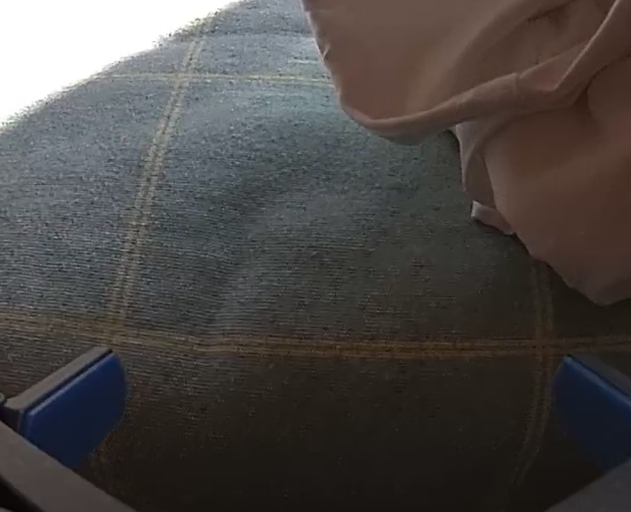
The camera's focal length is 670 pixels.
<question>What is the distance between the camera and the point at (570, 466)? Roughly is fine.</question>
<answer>Approximately 22 cm.</answer>
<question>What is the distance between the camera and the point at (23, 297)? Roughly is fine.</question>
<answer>Approximately 24 cm.</answer>
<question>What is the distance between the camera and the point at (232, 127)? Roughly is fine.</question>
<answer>Approximately 29 cm.</answer>
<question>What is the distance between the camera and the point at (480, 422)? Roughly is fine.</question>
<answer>Approximately 22 cm.</answer>
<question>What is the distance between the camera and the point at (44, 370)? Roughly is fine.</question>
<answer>Approximately 23 cm.</answer>
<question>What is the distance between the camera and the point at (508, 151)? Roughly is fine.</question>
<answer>Approximately 22 cm.</answer>
